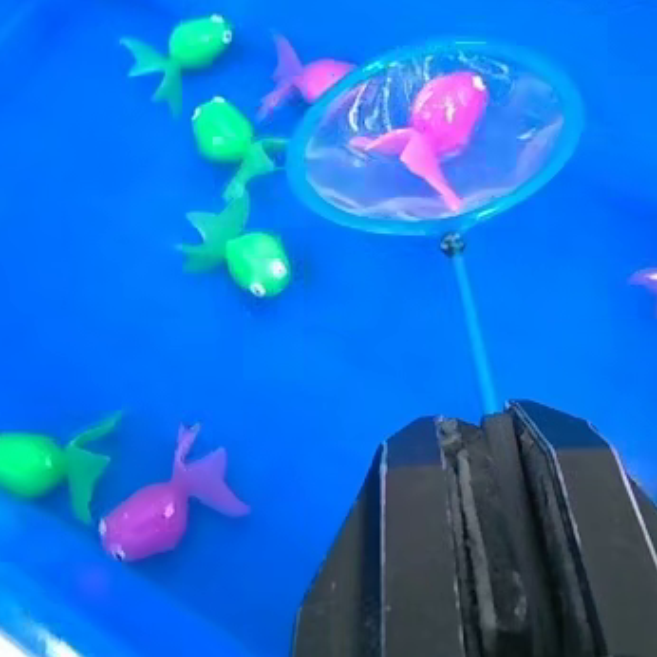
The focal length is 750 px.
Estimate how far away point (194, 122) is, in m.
0.245
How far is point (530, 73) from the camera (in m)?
0.191
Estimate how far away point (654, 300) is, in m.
0.213
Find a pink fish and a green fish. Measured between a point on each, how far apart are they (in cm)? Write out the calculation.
Pink fish: pixel (449, 107), depth ≈ 19.3 cm
Green fish: pixel (27, 466), depth ≈ 20.4 cm
Offset across the image ≈ 15.0 cm
Depth offset = 20.4 - 19.3 = 1.1 cm
Distance = sqrt(offset across the image^2 + depth offset^2) = sqrt(15.0^2 + 1.1^2) = 15.0 cm
